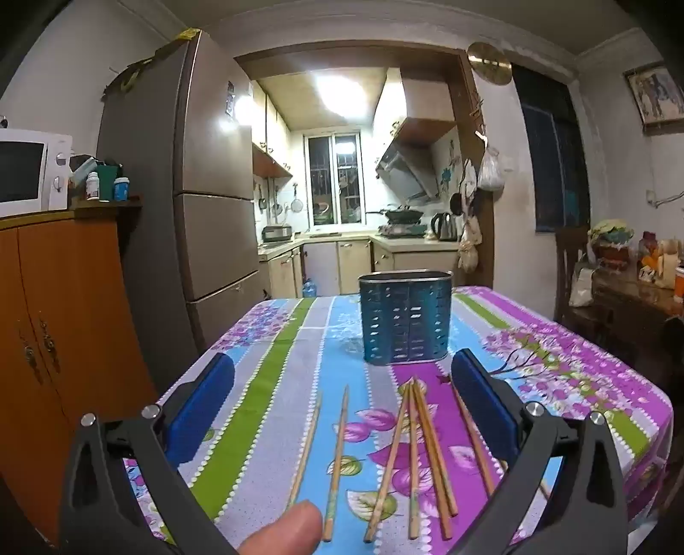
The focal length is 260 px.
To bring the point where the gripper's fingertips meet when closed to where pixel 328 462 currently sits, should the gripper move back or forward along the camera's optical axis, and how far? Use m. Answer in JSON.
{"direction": "forward", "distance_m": 0.091}

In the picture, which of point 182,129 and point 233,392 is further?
point 182,129

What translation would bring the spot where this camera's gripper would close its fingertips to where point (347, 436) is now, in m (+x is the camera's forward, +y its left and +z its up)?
(0.129, -0.005, -0.138)

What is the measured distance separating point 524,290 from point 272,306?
1526 millimetres

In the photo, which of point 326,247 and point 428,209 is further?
point 326,247

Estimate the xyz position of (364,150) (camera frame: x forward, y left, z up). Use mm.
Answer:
(3294, -301, 1836)

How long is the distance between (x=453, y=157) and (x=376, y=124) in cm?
144.0

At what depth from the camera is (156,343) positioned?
0.80 m

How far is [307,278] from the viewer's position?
3.15m

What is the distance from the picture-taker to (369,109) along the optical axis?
8.532 feet

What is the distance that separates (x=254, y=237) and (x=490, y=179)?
1298 millimetres

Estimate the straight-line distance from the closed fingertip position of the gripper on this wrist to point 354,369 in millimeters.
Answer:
293

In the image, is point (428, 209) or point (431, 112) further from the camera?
point (428, 209)

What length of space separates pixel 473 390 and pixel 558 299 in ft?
6.42

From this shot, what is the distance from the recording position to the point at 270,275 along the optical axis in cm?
170.1

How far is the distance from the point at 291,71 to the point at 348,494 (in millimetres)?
2026

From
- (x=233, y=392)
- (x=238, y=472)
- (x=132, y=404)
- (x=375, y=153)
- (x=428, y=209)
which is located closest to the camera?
(x=238, y=472)

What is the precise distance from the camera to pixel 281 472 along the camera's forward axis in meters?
0.21

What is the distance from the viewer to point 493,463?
0.18m

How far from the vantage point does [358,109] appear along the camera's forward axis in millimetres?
2606

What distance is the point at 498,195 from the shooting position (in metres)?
1.28

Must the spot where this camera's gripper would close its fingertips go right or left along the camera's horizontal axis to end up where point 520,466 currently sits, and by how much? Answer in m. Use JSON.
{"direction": "right", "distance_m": 0.045}

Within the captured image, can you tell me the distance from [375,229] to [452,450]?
3393 mm

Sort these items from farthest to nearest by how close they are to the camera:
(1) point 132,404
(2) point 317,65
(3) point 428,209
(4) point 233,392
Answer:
(3) point 428,209 → (2) point 317,65 → (1) point 132,404 → (4) point 233,392

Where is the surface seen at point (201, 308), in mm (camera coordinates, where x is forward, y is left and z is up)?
(774, 464, -84)

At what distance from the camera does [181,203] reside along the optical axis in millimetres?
677

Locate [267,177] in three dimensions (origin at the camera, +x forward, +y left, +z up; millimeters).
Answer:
(3190, 1003, 1396)
